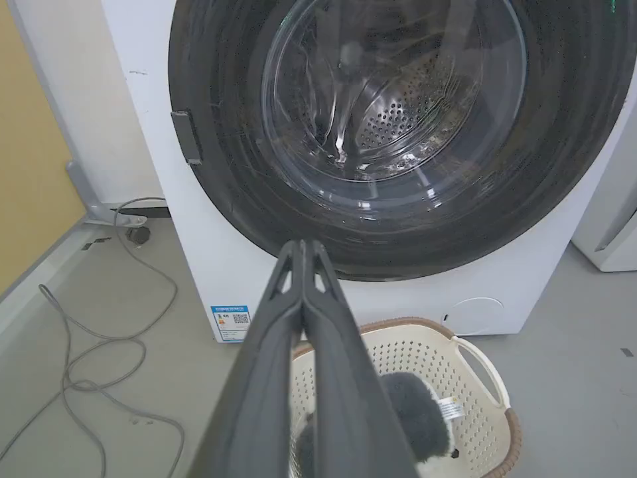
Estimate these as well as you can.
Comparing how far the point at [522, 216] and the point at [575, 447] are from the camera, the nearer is the point at [522, 216].
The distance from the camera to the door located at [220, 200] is 16.3 inches.
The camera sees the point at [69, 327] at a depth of 29.3 inches.
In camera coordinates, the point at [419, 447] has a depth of 16.6 inches.
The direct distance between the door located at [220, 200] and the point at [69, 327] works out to 24.8 inches.
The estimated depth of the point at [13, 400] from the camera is 23.8 inches.
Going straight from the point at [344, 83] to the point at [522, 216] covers 11.3 inches.
